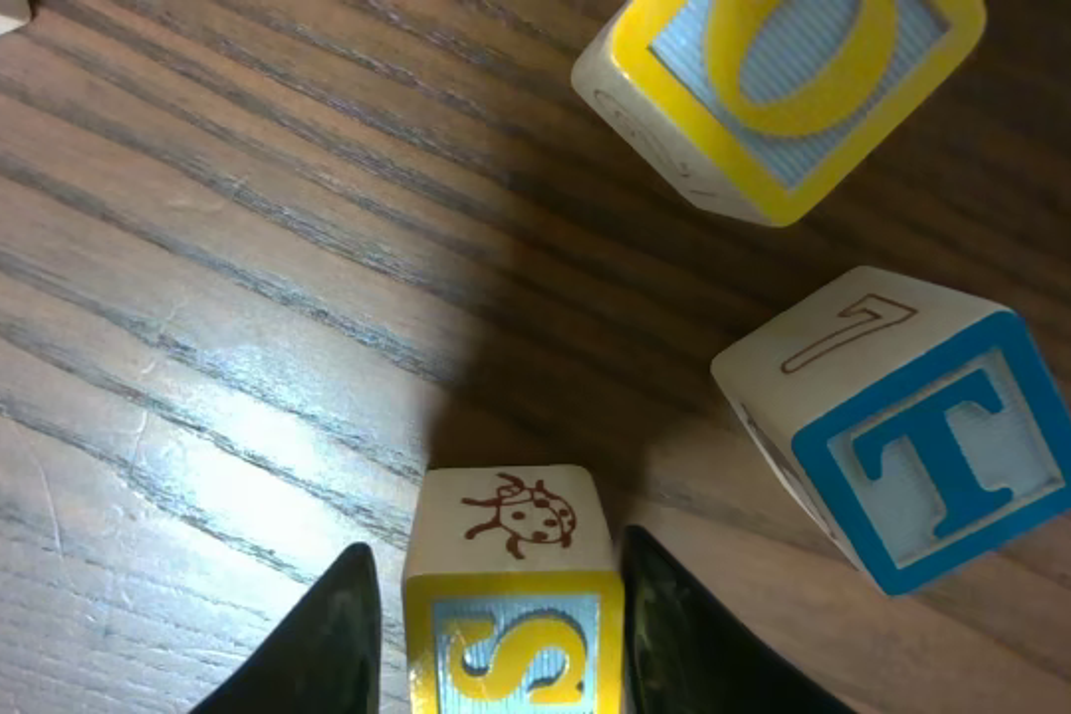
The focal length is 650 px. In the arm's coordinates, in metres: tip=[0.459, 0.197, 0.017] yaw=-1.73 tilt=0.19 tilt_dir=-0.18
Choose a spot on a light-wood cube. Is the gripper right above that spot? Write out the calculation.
Light-wood cube: at (510, 578)
Going straight down, the gripper lands at: (478, 590)
Error right in the picture ≈ 0.005 m
Error up in the picture ≈ 0.008 m
Picture right, in the arm's axes = (cos(yaw), sin(yaw)) = (cos(-1.73), sin(-1.73)) = (-0.159, -0.987)
Picture up, in the arm's axes = (-sin(yaw), cos(yaw)) = (0.987, -0.159)
Move = error right × picture right + error up × picture up = 0.005 × (-0.159, -0.987) + 0.008 × (0.987, -0.159) = (0.007, -0.006) m
Target = tip + move = (0.459, 0.197) + (0.007, -0.006) = (0.466, 0.191) m
Length of the move = √(0.007² + (-0.006)²) = 0.009 m
Lined up (within 0.02 m)? 0.009 < 0.02, so yes
